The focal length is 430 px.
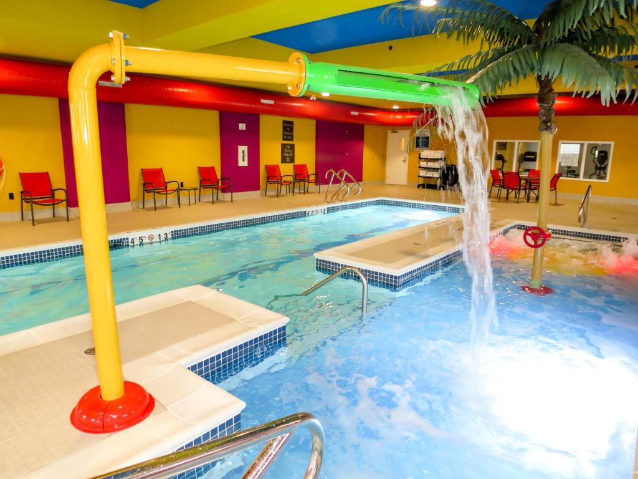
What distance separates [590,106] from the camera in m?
10.1

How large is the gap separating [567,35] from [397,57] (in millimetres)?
4228

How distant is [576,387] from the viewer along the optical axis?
3279 mm

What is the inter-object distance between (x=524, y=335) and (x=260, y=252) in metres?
4.03

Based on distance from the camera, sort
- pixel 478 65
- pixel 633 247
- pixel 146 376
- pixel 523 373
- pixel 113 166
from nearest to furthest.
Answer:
1. pixel 146 376
2. pixel 523 373
3. pixel 478 65
4. pixel 633 247
5. pixel 113 166

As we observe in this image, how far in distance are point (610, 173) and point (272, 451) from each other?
46.2 feet

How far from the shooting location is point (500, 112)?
1139 cm

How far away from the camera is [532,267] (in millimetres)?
5730

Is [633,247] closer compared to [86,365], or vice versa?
[86,365]

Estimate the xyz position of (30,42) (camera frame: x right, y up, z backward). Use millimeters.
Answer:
(-3949, 2694, -5949)

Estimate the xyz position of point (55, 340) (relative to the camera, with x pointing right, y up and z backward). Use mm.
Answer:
(-1788, -688, -2949)

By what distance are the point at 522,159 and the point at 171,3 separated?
12188mm

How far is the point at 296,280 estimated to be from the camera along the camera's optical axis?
5.54 metres

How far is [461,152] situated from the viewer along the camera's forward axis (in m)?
15.5

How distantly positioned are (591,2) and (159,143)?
857 cm

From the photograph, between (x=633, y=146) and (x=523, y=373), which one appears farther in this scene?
(x=633, y=146)

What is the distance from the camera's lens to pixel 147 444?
6.37 ft

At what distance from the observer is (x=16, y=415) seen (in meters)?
2.15

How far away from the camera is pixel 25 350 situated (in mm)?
2803

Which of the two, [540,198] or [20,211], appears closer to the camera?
[540,198]

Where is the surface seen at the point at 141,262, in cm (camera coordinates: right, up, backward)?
(-251, -32, -612)

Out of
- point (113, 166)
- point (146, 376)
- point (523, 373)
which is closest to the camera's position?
point (146, 376)

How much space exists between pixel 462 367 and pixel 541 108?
9.80 ft
